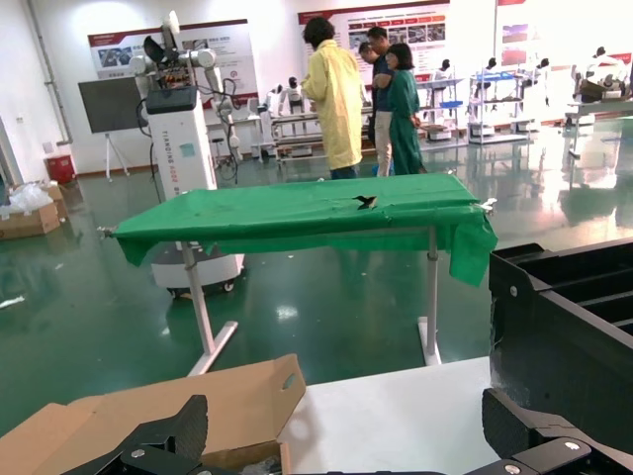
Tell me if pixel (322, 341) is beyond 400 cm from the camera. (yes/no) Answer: No
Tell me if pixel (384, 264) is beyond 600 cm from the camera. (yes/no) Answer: No
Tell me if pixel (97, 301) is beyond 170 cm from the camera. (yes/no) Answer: Yes
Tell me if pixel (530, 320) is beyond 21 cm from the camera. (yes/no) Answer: Yes
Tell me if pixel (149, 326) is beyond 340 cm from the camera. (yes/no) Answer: No
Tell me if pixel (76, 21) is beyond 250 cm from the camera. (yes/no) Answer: Yes
